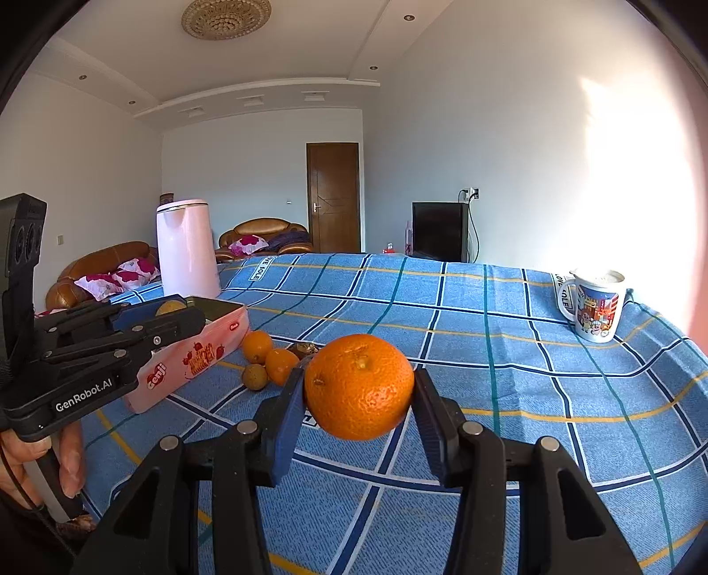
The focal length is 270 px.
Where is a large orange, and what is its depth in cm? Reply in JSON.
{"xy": [357, 380], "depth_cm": 9.7}
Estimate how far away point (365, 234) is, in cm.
459.8
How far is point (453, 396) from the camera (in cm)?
22.6
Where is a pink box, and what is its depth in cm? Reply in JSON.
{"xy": [182, 360], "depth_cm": 24.4}
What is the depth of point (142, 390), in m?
0.193
